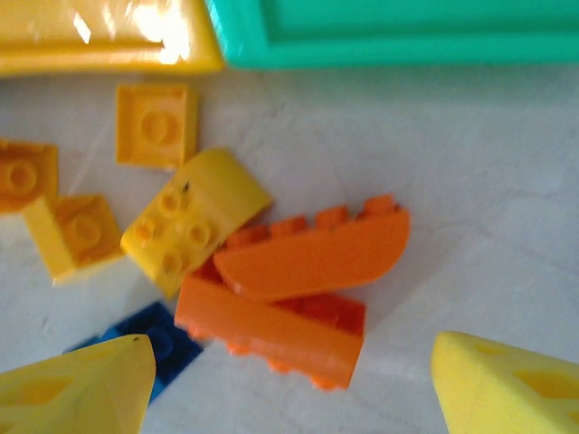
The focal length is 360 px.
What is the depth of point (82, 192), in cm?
16.6
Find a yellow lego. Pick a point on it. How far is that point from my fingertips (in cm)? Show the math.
Where the fingertips would meet: at (290, 352), depth ~ 9.3 cm
Yellow lego: at (212, 196), depth ~ 13.1 cm
Ahead = object depth - fingertip depth = 13.1 - 9.3 = 3.8 cm
Right of the fingertips ~ -2.8 cm
Down from the fingertips ~ -4.3 cm
Distance = sqrt(ahead**2 + right**2 + down**2) = sqrt(3.8**2 + (-2.8)**2 + (-4.3)**2) = 6.4 cm
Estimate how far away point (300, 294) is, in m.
0.112
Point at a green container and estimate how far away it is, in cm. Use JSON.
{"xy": [262, 33], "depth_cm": 9.8}
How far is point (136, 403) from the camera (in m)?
0.084
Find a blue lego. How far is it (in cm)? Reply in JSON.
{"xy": [175, 350], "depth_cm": 15.2}
